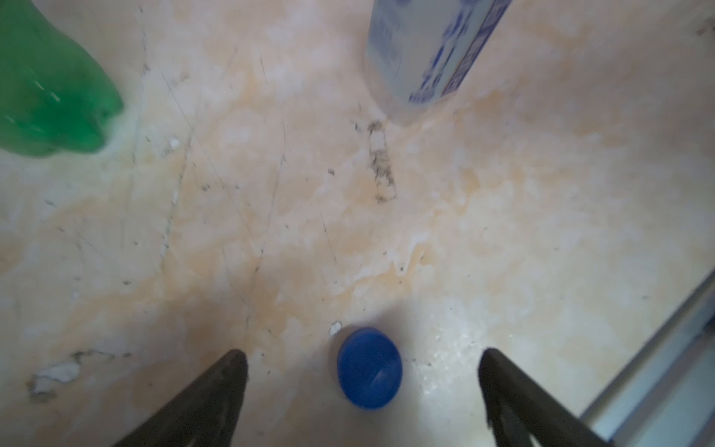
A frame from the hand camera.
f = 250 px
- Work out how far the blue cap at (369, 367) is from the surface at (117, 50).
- Best guess: 24.5 cm.
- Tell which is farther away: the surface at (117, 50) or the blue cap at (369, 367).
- I think the surface at (117, 50).
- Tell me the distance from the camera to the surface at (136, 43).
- 17.2 cm.
